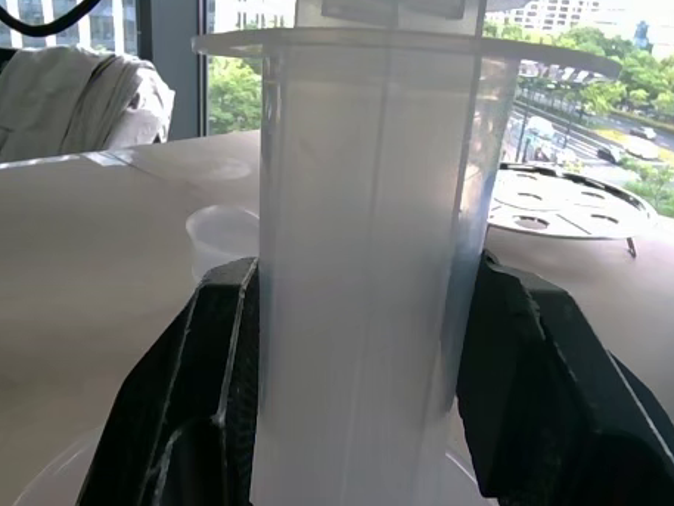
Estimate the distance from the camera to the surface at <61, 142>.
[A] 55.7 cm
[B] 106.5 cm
B
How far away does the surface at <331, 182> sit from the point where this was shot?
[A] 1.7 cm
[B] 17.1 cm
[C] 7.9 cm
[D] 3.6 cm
C
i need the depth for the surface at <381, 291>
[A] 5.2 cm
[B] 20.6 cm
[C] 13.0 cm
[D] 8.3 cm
D
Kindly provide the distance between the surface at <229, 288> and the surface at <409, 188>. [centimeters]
2.8 cm
